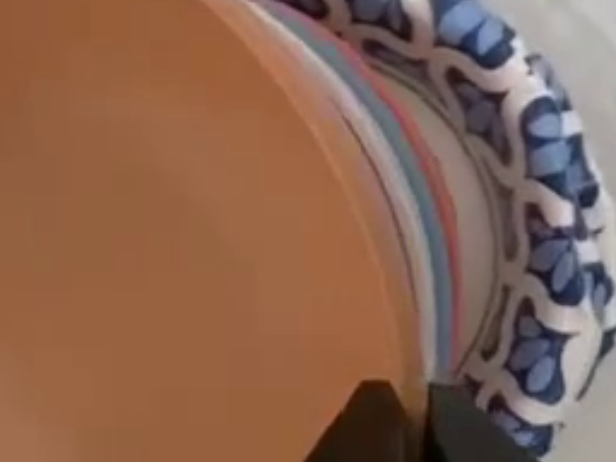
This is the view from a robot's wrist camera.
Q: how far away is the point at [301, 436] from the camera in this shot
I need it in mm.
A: 139 millimetres or so.
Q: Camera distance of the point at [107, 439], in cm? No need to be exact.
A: 15 centimetres or so.
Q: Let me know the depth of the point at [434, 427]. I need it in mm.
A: 86 millimetres or so.
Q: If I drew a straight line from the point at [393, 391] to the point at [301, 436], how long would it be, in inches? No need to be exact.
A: My estimate is 2 inches.
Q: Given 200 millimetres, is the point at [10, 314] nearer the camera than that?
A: yes
